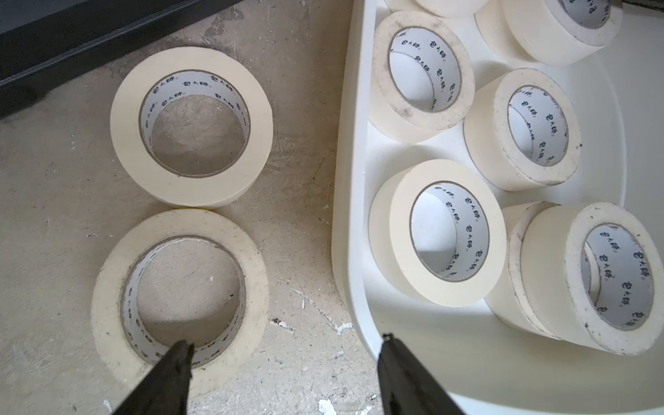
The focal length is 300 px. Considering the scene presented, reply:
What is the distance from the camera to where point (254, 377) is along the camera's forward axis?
238 mm

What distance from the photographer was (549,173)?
32.5 centimetres

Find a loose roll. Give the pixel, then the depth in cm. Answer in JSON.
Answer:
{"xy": [108, 301], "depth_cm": 17.6}

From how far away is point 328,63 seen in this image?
0.972 ft

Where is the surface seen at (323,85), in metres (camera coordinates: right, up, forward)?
(-0.010, 0.113, 0.291)

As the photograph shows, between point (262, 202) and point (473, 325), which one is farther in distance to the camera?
point (473, 325)

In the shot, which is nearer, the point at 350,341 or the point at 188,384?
the point at 188,384

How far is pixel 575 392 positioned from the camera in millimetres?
260

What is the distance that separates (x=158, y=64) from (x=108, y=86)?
0.186 feet

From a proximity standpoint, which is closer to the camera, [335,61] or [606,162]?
[335,61]

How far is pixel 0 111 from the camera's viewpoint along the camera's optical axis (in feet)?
0.580

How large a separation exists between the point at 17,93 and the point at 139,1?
0.104m

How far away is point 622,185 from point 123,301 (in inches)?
18.46

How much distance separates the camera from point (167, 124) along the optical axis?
233 mm

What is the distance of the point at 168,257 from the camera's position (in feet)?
0.730

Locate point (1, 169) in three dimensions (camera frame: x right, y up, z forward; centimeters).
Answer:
(-24.1, 2.5, 18.6)

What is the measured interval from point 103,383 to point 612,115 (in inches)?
21.14

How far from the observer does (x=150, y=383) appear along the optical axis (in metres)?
0.071
